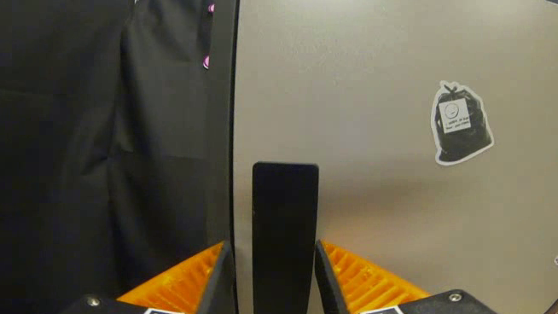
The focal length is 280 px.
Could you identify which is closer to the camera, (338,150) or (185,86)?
(338,150)

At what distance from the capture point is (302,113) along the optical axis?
0.550 feet

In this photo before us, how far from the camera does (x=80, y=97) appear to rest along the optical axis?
32.40 inches

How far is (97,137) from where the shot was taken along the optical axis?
929 millimetres

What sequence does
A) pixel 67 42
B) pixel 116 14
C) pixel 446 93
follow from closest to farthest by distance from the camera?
pixel 446 93 < pixel 67 42 < pixel 116 14

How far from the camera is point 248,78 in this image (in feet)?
0.568

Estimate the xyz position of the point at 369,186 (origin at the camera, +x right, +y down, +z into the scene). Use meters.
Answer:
(0.055, 0.021, 0.161)

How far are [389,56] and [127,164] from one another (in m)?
1.057

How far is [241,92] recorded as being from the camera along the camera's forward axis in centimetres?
17.4

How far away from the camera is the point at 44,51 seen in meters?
0.621

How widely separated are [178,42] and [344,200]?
114.5 cm

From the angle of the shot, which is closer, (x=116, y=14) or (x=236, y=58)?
(x=236, y=58)

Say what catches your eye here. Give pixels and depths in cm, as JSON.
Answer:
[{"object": "beige cabinet door", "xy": [408, 62], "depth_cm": 15.5}]

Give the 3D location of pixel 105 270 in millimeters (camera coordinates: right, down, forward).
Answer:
(-709, 570, 896)

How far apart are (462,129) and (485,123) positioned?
0.021m

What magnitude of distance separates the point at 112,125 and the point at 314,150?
1114 millimetres

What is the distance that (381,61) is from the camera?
0.158m

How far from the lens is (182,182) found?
0.978 meters
